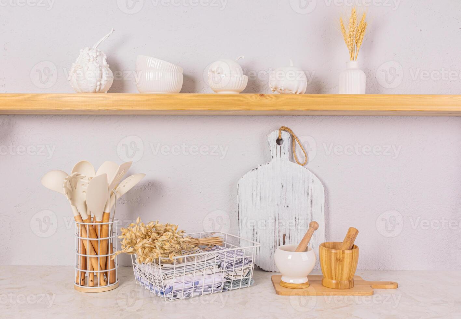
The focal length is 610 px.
Among the white ceramic pumpkin figurine at 91,71 and the white metal basket at 200,269, which one is larger lengthwise?
The white metal basket.
Tell which of the dried oat bouquet at 159,241 and the wooden mortar at 339,262 is physically bigger.
The dried oat bouquet.
What's the depth to the white ceramic pumpkin figurine at 91,71?
159 centimetres.
Would you mind estimating how wide the white ceramic pumpkin figurine at 91,71 is?
11 centimetres.
I'm curious how wide the wooden mortar at 339,262 is.
10 centimetres.
